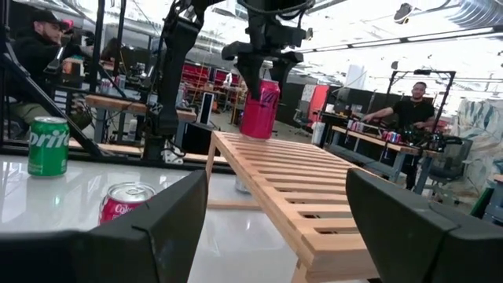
Which direction, left or right, aligns the end effector with the canned beverage located at x=128, y=195? Reply in plain English. Answer: To center on the canned beverage located at x=128, y=195, the arm must translate left.
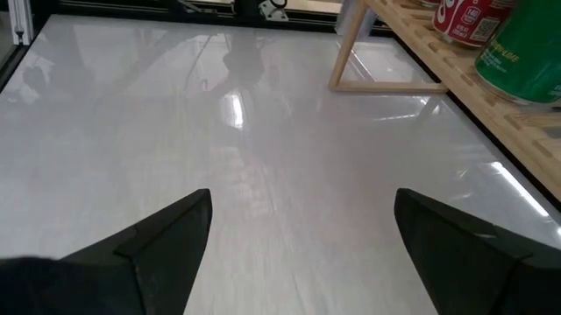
Which direction, left or right, aligns the end effector with the green can located at x=519, y=59? Reply in plain English. Answer: To center on the green can located at x=519, y=59, the arm must translate right.
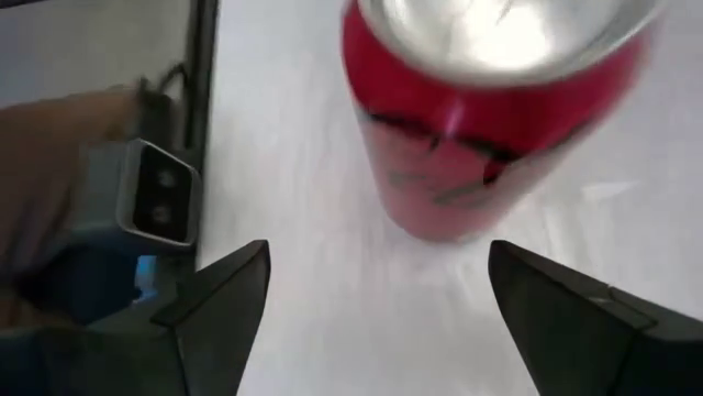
Which direction, left or right, aligns the end effector with the canned beverage located at x=487, y=77? Reply in plain English. Answer: To center on the canned beverage located at x=487, y=77, the arm must translate right.
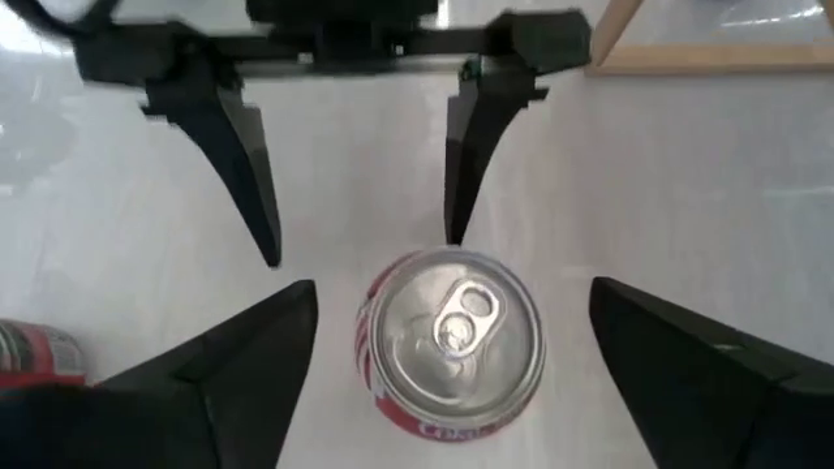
Which direction, left or right, aligns the end effector with the can located at x=42, y=358? Reply in plain English. Answer: To center on the can located at x=42, y=358, the arm must translate left.
